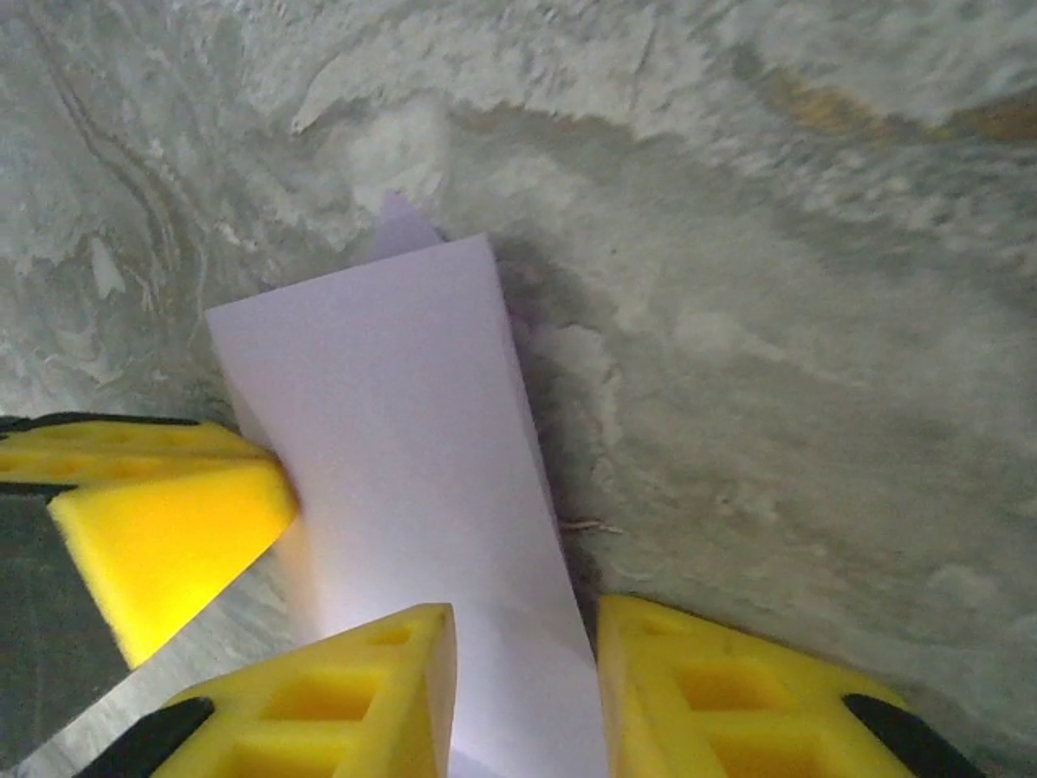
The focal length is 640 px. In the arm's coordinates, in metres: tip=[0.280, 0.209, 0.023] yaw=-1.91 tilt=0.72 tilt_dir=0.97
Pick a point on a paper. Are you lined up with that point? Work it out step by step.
Paper: pixel (373, 371)
Going straight down, the gripper lands at: (559, 605)
Error right in the image: about -0.038 m
Error up in the image: about 0.032 m
Image right, in the arm's axes = (cos(yaw), sin(yaw)) = (cos(-1.91), sin(-1.91)) = (-0.333, -0.943)
Image up, in the arm's axes = (-sin(yaw), cos(yaw)) = (0.943, -0.333)
Move = error right * image right + error up * image up = -0.038 * (-0.333, -0.943) + 0.032 * (0.943, -0.333) = (0.043, 0.025) m
New position = tip + move = (0.280, 0.209) + (0.043, 0.025) = (0.323, 0.234) m
Distance to move = sqrt(0.043^2 + 0.025^2) = 0.050 m
Lined up (within 0.02 m)? 0.050 >= 0.02, so no
